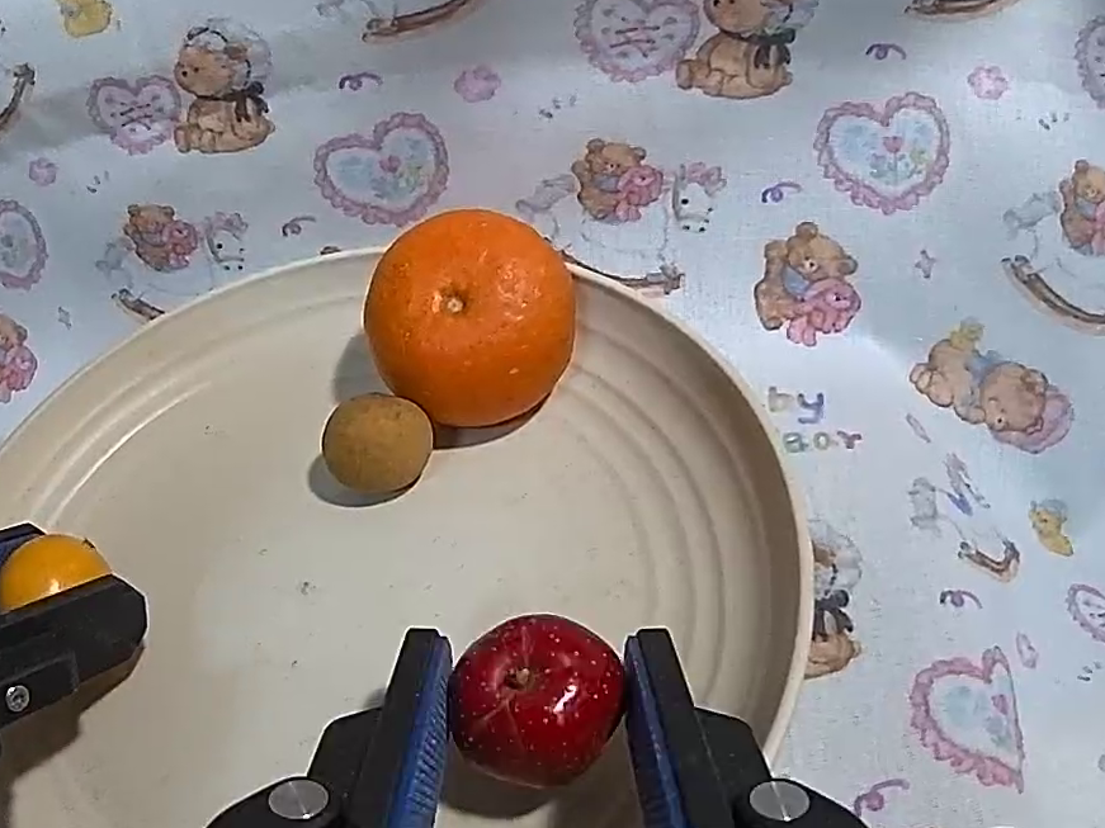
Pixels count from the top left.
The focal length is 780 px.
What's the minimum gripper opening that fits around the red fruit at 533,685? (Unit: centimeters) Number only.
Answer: 2.5
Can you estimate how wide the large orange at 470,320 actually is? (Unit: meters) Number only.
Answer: 0.048
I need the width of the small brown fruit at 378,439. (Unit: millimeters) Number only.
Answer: 24
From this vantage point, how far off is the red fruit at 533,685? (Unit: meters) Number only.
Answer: 0.108
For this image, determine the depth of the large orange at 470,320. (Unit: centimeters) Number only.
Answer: 16.5
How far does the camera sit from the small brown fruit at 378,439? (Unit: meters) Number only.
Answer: 0.164
